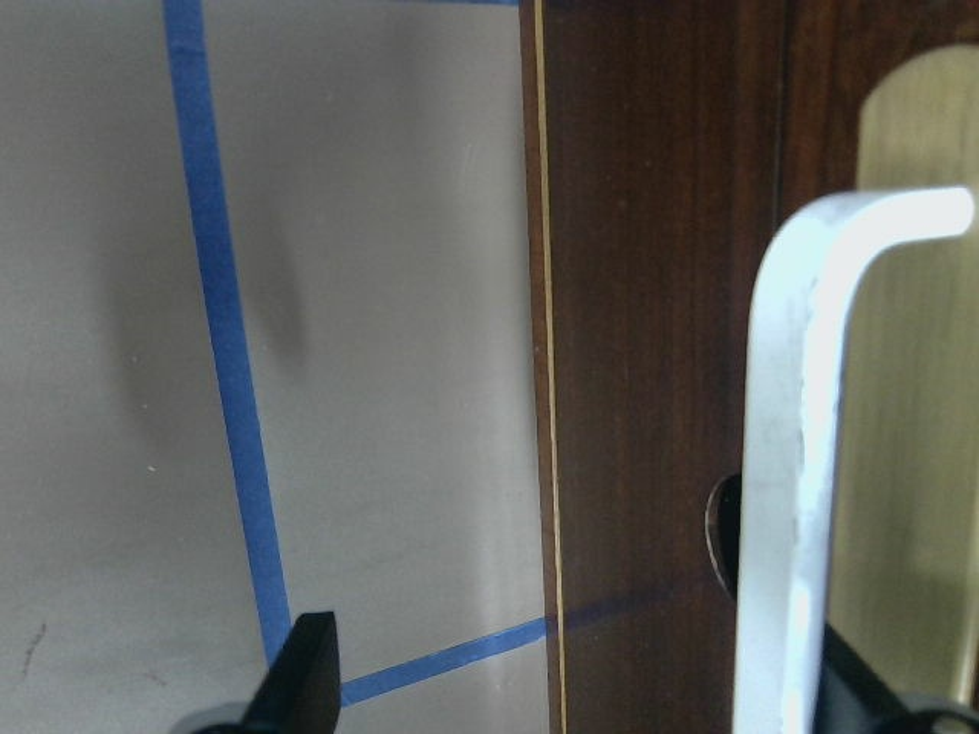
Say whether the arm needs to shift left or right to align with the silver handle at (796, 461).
Right

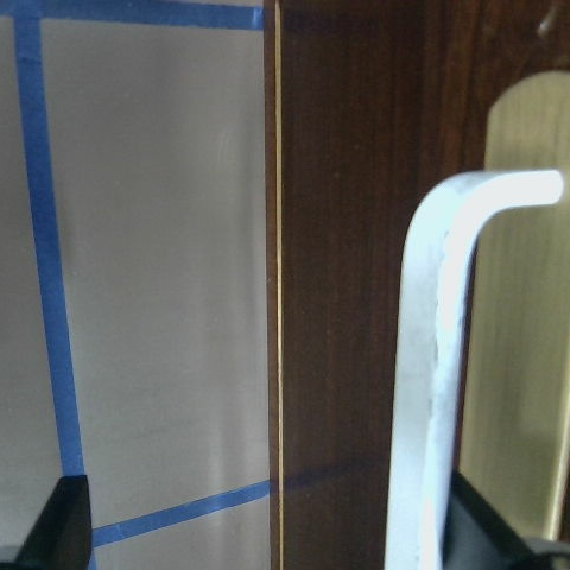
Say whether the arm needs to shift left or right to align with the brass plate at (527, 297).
Right

